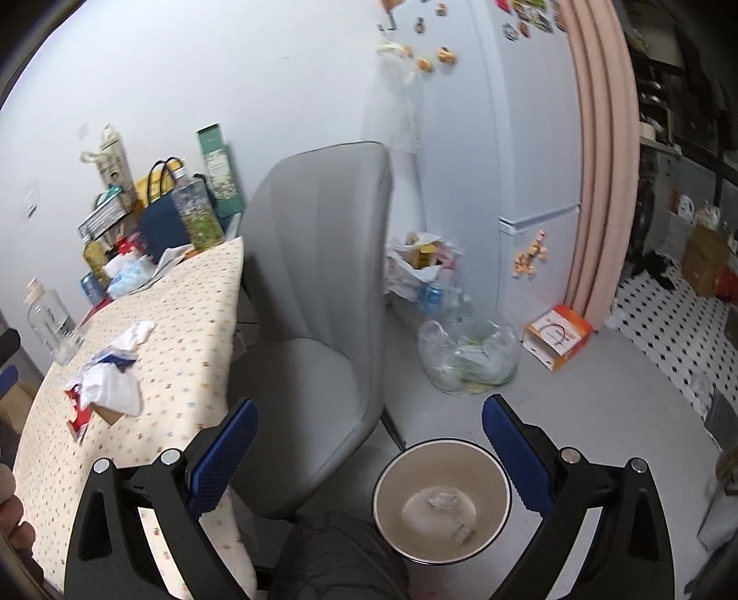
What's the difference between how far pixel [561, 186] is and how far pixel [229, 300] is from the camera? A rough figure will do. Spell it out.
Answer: thirty-one centimetres
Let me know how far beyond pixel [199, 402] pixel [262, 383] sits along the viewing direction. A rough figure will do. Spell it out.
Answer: thirty-nine centimetres
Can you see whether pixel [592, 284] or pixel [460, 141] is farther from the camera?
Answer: pixel [592, 284]
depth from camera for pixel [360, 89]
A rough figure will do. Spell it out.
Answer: eighty-four centimetres
